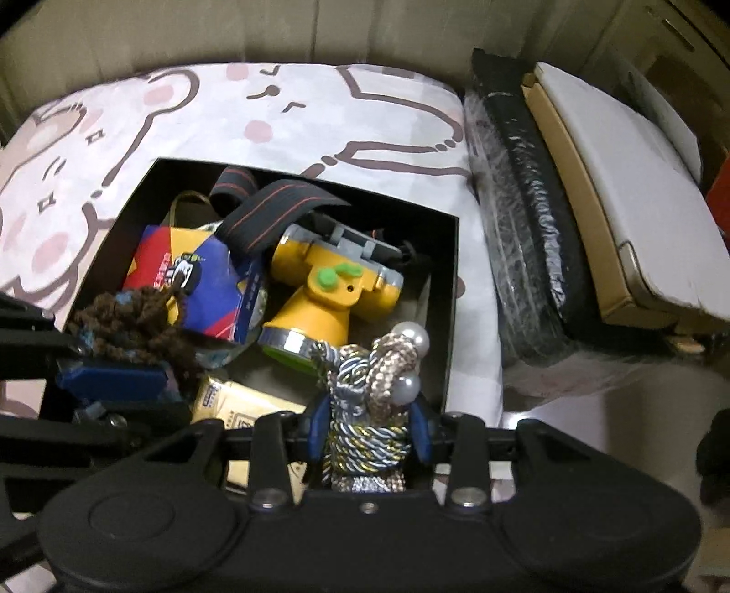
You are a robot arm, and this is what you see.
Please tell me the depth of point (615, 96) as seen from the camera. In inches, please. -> 12.3 in.
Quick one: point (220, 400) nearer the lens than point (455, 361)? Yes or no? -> Yes.
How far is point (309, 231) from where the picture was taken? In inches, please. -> 7.1 in.
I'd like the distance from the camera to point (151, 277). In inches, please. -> 6.6 in.
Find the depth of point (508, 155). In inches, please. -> 9.1 in.
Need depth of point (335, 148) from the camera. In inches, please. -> 11.1 in.
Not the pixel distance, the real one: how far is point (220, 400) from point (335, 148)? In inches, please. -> 9.2 in.
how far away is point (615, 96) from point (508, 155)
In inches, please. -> 12.4 in.
